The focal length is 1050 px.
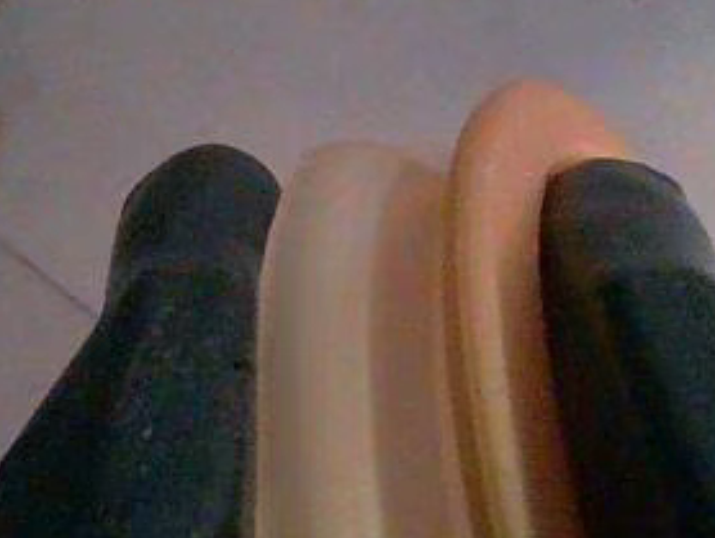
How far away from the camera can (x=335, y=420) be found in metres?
0.073

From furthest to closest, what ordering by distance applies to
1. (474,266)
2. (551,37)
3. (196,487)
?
(551,37) → (474,266) → (196,487)

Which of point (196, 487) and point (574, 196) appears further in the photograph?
point (574, 196)

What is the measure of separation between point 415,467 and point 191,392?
18mm

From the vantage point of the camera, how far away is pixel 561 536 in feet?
0.233

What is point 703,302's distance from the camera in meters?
0.071

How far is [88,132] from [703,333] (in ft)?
2.189

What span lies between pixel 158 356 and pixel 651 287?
0.033 m

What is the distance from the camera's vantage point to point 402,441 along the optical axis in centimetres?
7.4

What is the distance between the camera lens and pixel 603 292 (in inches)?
2.89

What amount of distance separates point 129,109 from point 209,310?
644 millimetres

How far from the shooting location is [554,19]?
0.648 metres

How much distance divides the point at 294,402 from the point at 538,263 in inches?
0.98

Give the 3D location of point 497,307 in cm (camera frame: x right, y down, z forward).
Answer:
(1.1, 0.3, 8.0)

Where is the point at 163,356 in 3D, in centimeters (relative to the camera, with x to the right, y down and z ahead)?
(-1.2, 0.6, 6.7)

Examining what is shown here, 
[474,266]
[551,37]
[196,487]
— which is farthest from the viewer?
[551,37]

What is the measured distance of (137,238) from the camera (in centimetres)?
8.7

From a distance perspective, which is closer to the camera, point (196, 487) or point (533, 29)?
point (196, 487)

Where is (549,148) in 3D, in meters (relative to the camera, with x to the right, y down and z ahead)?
(0.018, -0.011, 0.096)

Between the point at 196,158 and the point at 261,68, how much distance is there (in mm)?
592

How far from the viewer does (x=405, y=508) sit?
0.234ft

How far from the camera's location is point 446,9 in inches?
25.84

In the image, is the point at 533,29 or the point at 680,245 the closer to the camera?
the point at 680,245
